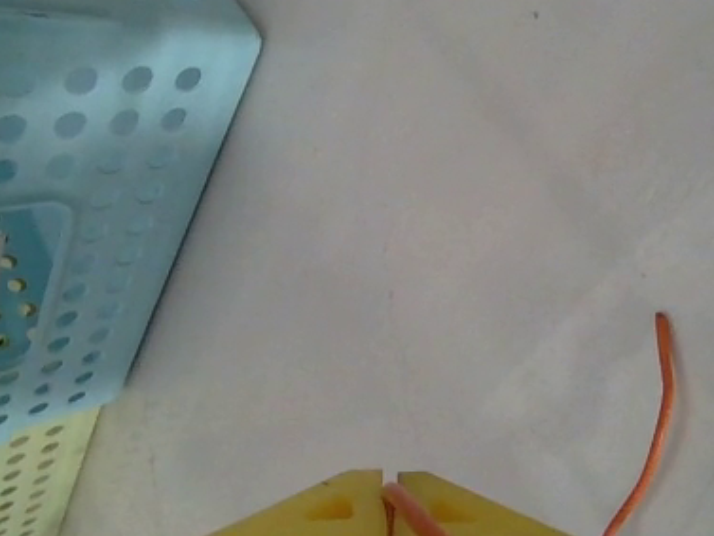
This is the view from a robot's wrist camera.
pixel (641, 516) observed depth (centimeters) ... 14.5
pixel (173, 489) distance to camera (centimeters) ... 31.2
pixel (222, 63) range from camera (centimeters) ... 21.2
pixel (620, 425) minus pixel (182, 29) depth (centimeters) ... -5.1
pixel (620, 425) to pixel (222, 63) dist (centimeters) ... 14.3
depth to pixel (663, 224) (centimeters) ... 13.2
